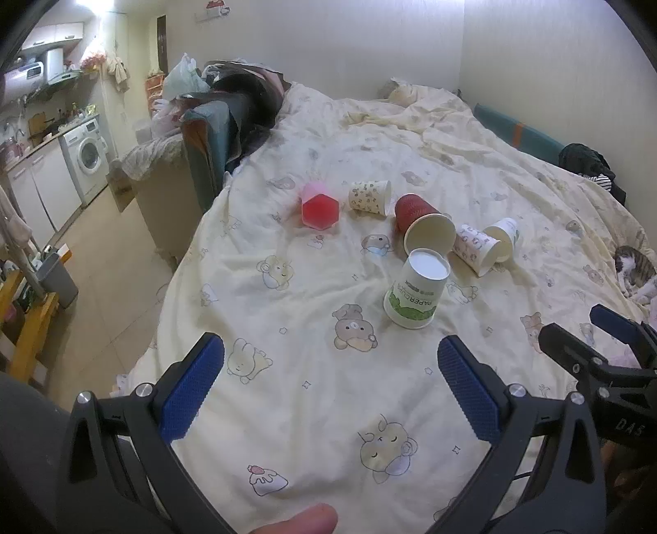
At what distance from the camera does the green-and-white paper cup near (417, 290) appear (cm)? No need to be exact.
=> Approximately 27 centimeters.
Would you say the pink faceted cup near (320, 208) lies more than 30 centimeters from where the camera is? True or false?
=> True.
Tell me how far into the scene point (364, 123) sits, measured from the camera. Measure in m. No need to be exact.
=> Approximately 1.05 meters.
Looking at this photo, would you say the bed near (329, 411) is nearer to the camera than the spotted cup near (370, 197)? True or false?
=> True.
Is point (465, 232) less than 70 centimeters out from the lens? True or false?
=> True.
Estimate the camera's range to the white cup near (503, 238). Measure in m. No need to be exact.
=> Approximately 0.36 meters.
